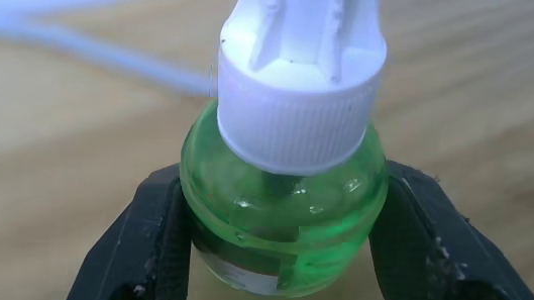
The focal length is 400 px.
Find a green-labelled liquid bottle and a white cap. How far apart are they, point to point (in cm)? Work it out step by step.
Green-labelled liquid bottle: pixel (284, 168), depth ≈ 6.4 cm
White cap: pixel (302, 57), depth ≈ 5.8 cm
Offset across the image ≈ 1.7 cm
Depth offset = 6.4 - 5.8 = 0.6 cm
Straight-line distance = √(offset across the image² + depth offset²) = √(1.7² + 0.6²) = 1.8 cm
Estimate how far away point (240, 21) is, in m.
0.061
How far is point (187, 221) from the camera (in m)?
0.079
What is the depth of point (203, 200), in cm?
7.3
